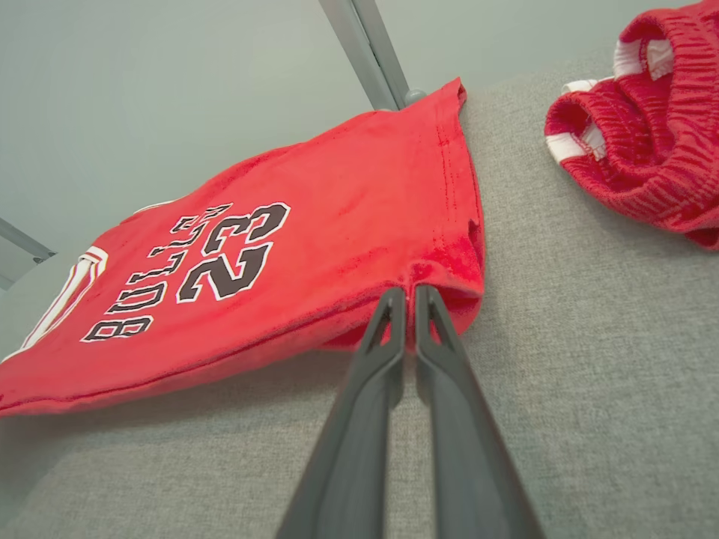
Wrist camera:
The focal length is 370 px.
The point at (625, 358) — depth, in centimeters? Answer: roughly 11.9 cm
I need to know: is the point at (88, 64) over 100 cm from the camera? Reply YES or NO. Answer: NO
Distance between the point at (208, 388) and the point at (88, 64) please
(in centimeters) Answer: roughly 65.8 cm
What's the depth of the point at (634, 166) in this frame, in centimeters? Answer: roughly 13.8 cm
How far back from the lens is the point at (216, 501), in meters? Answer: roughly 0.162 m
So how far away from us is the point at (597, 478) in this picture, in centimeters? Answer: roughly 10.5 cm
